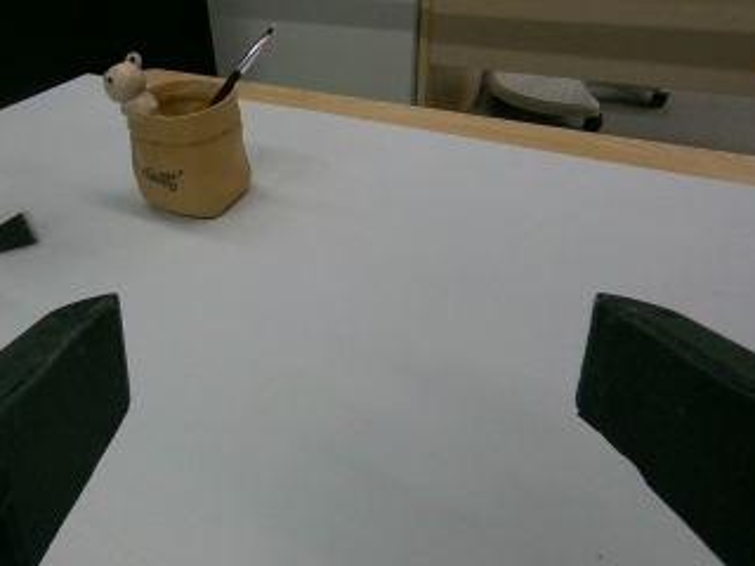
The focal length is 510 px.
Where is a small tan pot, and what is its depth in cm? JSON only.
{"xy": [187, 137], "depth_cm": 32.6}
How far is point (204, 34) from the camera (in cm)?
153.4
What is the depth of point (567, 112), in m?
1.722
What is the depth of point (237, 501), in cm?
20.3
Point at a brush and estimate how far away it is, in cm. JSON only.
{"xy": [12, 234], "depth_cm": 35.5}
